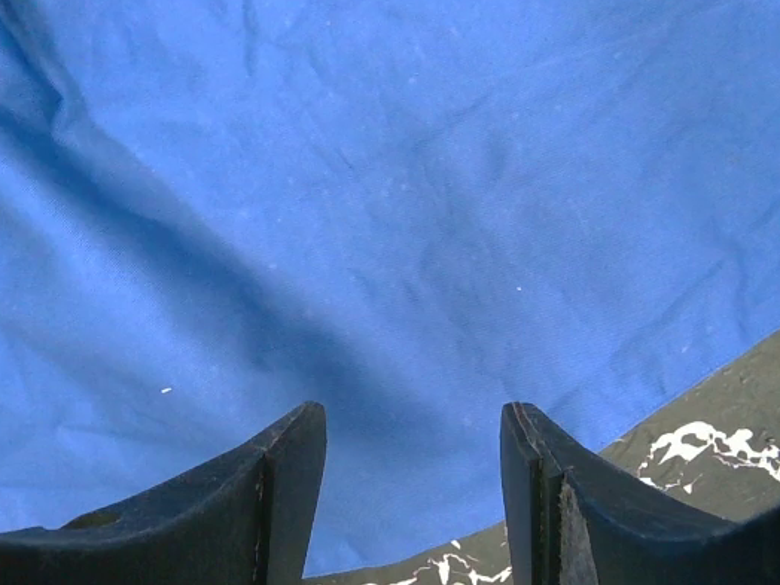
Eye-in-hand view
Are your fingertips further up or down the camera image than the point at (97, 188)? Down
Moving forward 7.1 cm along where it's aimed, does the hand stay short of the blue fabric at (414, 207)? Yes
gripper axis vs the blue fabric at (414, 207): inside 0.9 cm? No
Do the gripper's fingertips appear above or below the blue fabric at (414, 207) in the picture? Below
